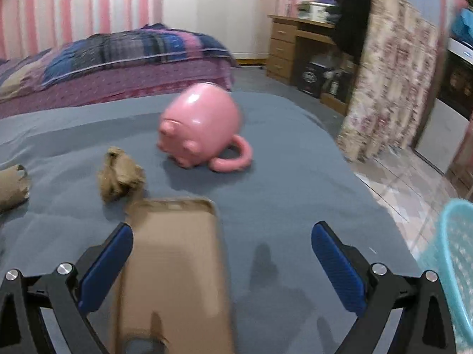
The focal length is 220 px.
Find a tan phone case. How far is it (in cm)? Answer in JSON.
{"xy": [171, 290], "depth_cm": 12.6}
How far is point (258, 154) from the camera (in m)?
0.26
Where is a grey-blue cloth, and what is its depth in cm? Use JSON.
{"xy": [291, 320], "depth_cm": 11.1}
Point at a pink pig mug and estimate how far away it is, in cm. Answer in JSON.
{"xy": [201, 122], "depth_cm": 20.5}
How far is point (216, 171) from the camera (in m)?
0.22
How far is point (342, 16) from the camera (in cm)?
118.5
